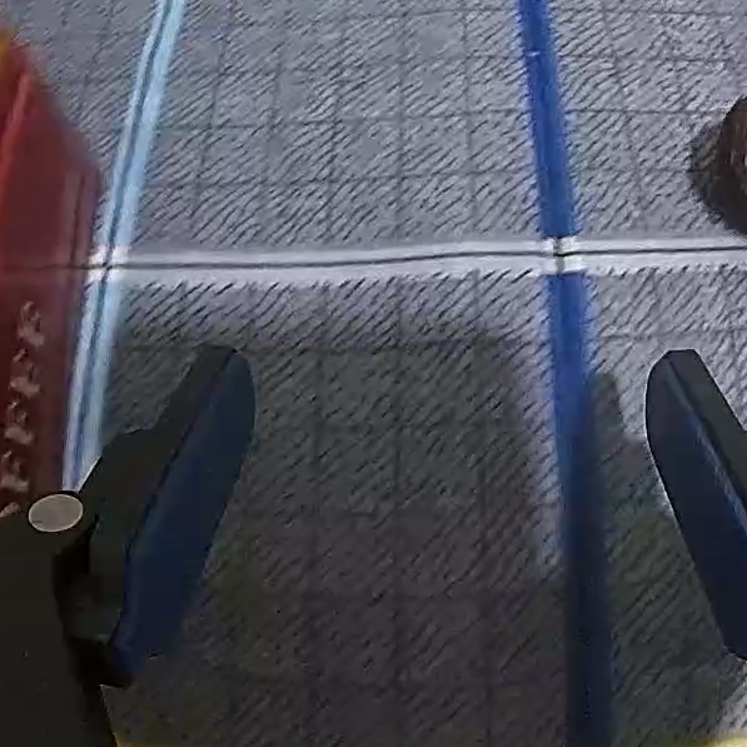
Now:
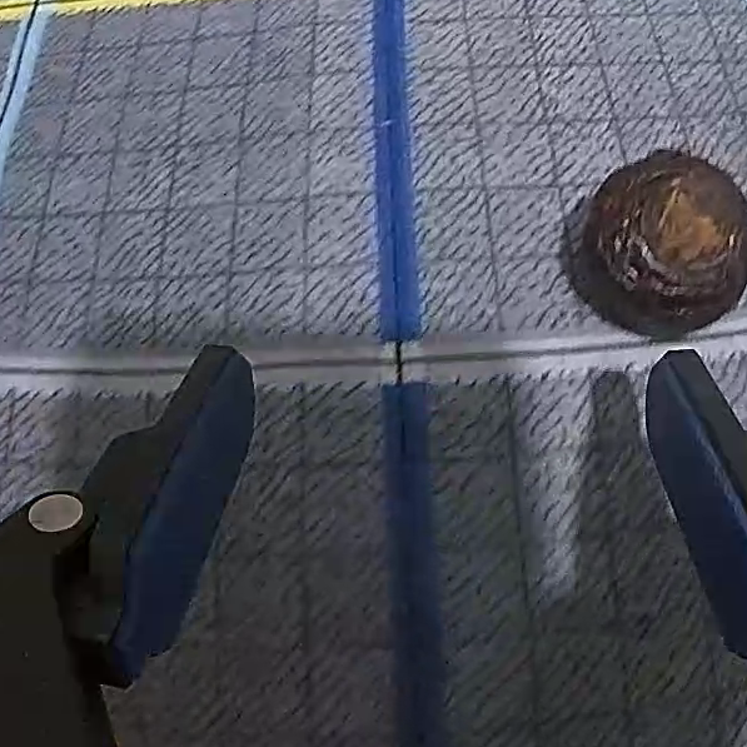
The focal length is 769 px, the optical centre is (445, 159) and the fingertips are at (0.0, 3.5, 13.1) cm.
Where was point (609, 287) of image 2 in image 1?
[736, 197]
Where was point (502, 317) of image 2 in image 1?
[645, 219]
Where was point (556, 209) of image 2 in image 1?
[685, 132]
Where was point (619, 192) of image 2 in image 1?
out of view
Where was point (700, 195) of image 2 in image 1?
out of view
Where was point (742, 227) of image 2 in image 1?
out of view
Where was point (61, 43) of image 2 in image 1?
out of view
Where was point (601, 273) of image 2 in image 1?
[730, 184]
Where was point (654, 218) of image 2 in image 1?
out of view
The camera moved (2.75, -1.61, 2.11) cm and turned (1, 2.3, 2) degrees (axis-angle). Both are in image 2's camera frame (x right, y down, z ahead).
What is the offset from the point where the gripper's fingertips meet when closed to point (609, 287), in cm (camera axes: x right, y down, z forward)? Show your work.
Same point in image 1: (736, 197)
Lens distortion: too large to triangulate
Estimated depth ~ 14.1 cm
Right of the camera = (x - centre x) * depth / focal length = (609 - 445) * 14.1 / 769 = 3.0 cm
Down from the camera = (y - centre y) * depth / focal length = (287 - 159) * 14.1 / 769 = 2.3 cm
From the fingertips = (right, down, depth) - fingertips = (3.0, 2.3, 14.1) - (0.0, 3.5, 13.1) = (3.0, -1.2, 1.0) cm
Between the fingers? maybe
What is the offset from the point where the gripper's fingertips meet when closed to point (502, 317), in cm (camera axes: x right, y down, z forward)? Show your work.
Same point in image 1: (645, 219)
Lens distortion: small
With the camera's turn undone = (645, 219) rotated by (-1, -2.3, -2) degrees = (615, 225)
Parallax in x = 615 - 502 = 113 px
Pixels from centre = 615 - 445 = 170 px
Depth = (focal length * move right - pixels from centre * move ahead) / parallax = (769 * 2.75 - 170 * 2.11) / 113 = (2114.75 - 358.7) / 113 = 1756.05 / 113 = 15.5 cm
Right of the camera = (x - centre x) * depth / focal length = (502 - 445) * 15.5 / 769 = 1.1 cm
Down from the camera = (y - centre y) * depth / focal length = (317 - 159) * 15.5 / 769 = 3.2 cm
From the fingertips = (right, down, depth) - fingertips = (1.1, 3.2, 15.5) - (0.0, 3.5, 13.1) = (1.1, -0.3, 2.4) cm
Between the fingers? no
